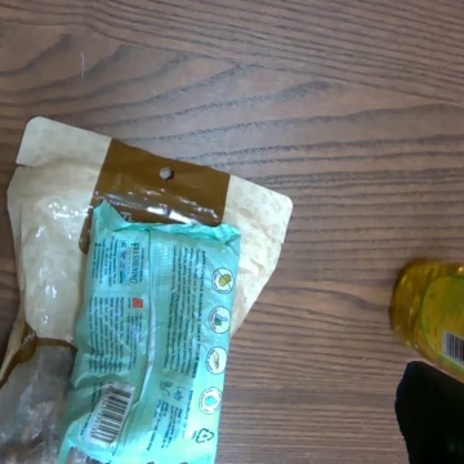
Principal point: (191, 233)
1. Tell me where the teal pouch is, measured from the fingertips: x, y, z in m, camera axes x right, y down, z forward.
(-0.022, 0.053, 0.101)
